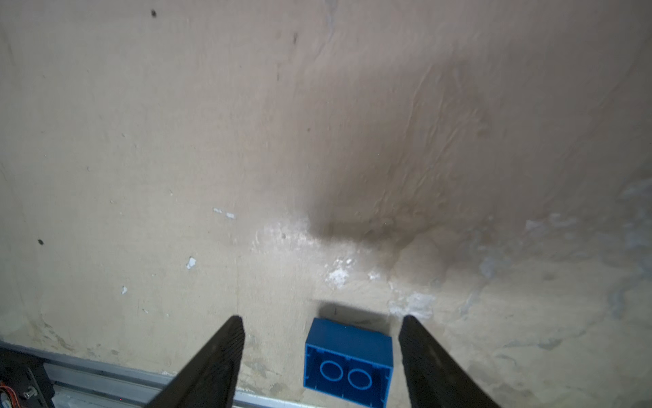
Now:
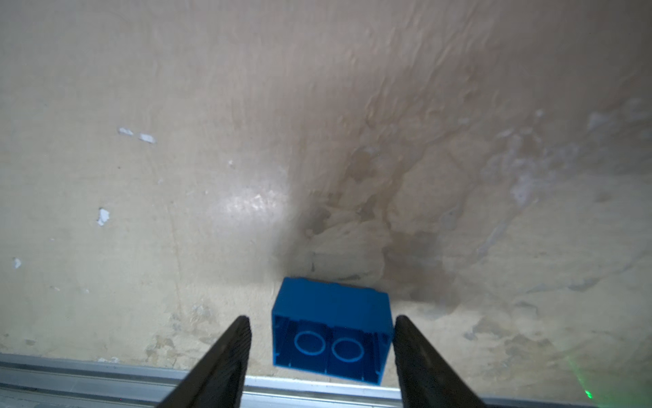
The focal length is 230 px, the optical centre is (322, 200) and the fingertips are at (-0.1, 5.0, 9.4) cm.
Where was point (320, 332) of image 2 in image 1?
[339, 363]
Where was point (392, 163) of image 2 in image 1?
[391, 242]
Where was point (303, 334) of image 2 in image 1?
[327, 362]
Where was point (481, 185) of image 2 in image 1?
[456, 261]
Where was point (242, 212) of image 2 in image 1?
[287, 267]
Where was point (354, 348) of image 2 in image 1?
[365, 378]
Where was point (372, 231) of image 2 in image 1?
[379, 288]
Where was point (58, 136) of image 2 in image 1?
[175, 210]
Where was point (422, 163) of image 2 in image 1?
[412, 244]
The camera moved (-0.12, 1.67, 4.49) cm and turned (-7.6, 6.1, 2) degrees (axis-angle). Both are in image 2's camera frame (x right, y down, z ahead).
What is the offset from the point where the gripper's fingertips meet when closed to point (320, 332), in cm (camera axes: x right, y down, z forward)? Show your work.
In image 1: (339, 363)
Lens distortion: small, but non-square pixels can throw off triangulation
Estimated depth ≈ 9.4 cm
Right of the camera ≈ -0.1 cm
Down from the camera ≈ 5.0 cm
From the fingertips = (right, down, depth) - fingertips = (-0.1, 5.0, 9.4) - (-0.1, 5.0, 9.4) = (0.0, 0.0, 0.0) cm
Is that point where the fingertips would close? yes
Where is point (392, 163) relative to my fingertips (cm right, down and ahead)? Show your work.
In image 1: (391, 242)
Lens distortion: small, but non-square pixels can throw off triangulation
Estimated depth ≈ 8.7 cm
Right of the camera = (x - centre x) × depth / focal length = (392 - 322) × 8.7 / 230 = 2.6 cm
Down from the camera = (y - centre y) × depth / focal length = (163 - 200) × 8.7 / 230 = -1.4 cm
From the fingertips = (right, down, depth) - fingertips = (2.6, -1.4, 8.7) - (-0.1, 5.0, 9.4) = (2.7, -6.4, -0.7) cm
Is that point where the fingertips would close? no
